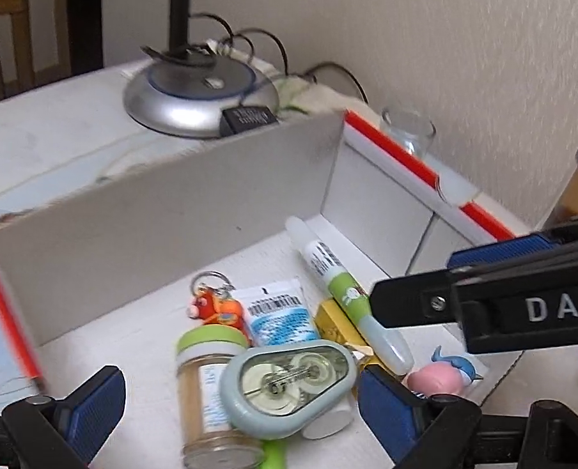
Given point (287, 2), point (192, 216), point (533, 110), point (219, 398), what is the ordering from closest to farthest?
point (219, 398), point (192, 216), point (533, 110), point (287, 2)

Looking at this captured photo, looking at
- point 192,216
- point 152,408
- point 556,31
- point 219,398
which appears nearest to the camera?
point 219,398

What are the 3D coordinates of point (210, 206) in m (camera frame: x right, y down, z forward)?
(-0.053, -0.020, 0.326)

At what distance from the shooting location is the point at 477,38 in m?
0.50

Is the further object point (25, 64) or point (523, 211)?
point (25, 64)

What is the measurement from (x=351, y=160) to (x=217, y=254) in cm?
12.9

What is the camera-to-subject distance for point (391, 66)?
0.60 metres

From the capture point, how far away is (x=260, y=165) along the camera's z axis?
13.27 inches

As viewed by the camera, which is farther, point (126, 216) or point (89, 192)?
point (126, 216)

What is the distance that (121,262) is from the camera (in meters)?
0.30

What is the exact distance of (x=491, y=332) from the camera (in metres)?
0.13

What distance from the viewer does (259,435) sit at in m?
0.23

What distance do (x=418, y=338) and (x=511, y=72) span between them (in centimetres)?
34.5

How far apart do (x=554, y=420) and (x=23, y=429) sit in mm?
109

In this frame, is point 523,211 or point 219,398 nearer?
point 219,398

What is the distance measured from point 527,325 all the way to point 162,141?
427mm

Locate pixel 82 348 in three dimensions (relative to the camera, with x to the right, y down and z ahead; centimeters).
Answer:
(-13.7, 7.6, 29.3)

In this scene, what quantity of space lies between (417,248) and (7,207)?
35.0 cm

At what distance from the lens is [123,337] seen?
12.03 inches

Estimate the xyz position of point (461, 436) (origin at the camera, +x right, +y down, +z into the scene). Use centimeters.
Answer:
(3.4, 3.8, 8.2)

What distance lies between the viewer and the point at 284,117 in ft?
1.78

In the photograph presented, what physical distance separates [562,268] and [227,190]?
0.25 metres

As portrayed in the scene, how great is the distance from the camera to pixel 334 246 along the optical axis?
15.97 inches
